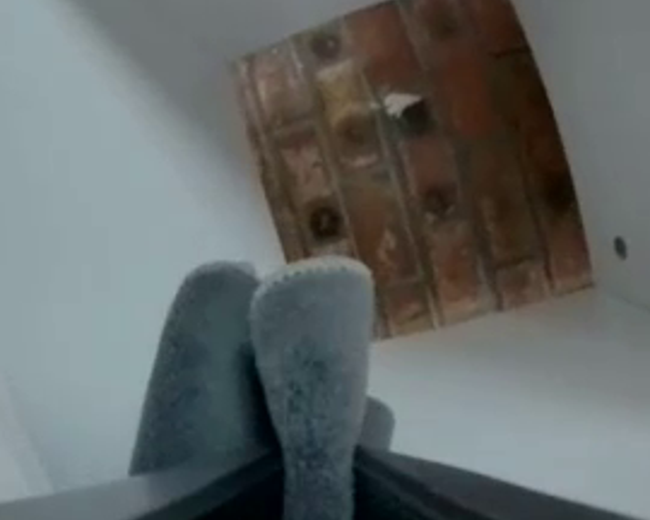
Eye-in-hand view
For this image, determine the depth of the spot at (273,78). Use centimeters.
about 35.8 centimeters
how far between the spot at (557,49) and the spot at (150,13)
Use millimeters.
about 255 millimeters
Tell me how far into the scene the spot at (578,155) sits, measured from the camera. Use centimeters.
about 21.4 centimeters
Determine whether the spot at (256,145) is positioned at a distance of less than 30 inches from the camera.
yes
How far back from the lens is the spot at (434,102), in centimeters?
about 32.6 centimeters
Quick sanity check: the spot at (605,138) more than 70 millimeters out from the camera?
yes
